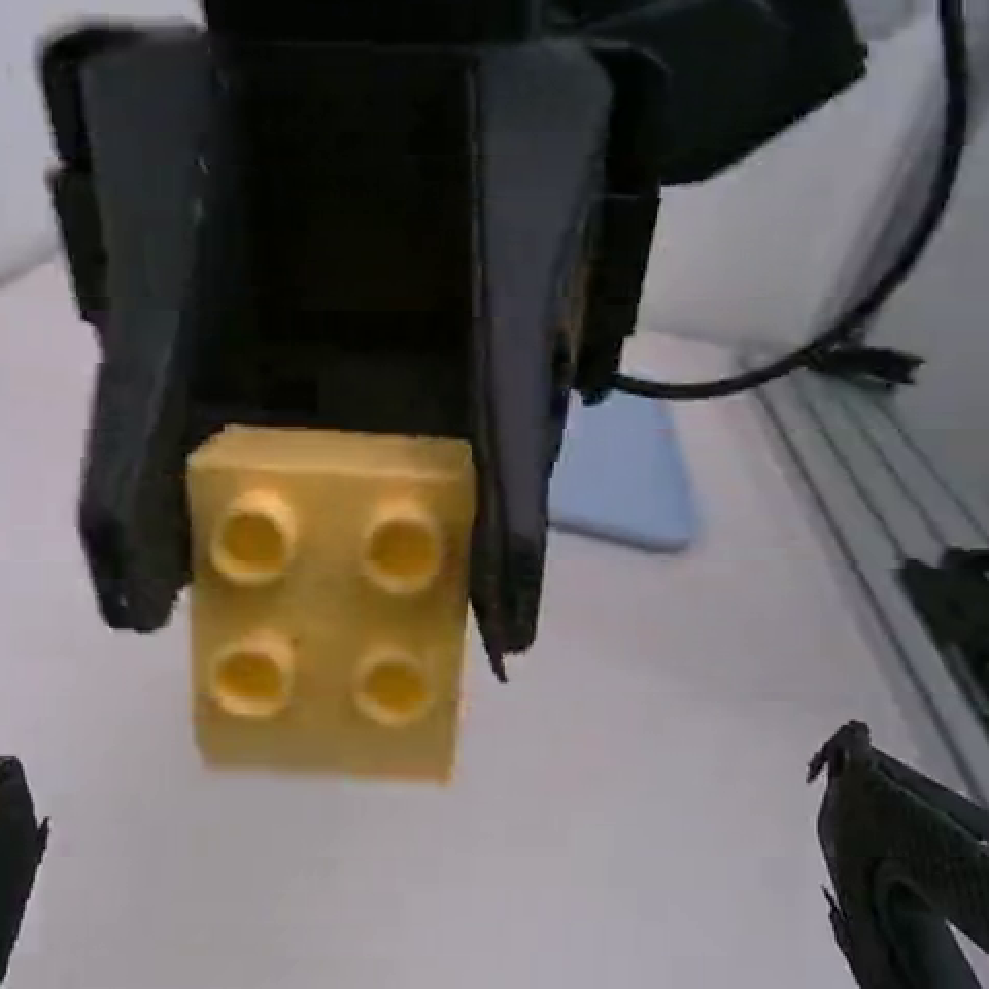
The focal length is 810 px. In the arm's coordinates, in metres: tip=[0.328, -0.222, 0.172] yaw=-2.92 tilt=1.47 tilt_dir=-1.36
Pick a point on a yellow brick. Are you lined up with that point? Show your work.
Yellow brick: at (332, 602)
Spot straight below the gripper: (428, 794)
Error right in the image ≈ -0.013 m
Error up in the image ≈ 0.006 m
Image right, in the arm's axes = (cos(yaw), sin(yaw)) = (cos(-2.92), sin(-2.92)) = (-0.976, -0.220)
Image up, in the arm's axes = (-sin(yaw), cos(yaw)) = (0.220, -0.976)
Move = error right × image right + error up × image up = -0.013 × (-0.976, -0.220) + 0.006 × (0.220, -0.976) = (0.014, -0.003) m
Goal = tip + move = (0.328, -0.222) + (0.014, -0.003) = (0.342, -0.225) m
Length of the move = √(0.014² + (-0.003)²) = 0.014 m
Lined up (within 0.02 m)? 0.014 < 0.02, so yes
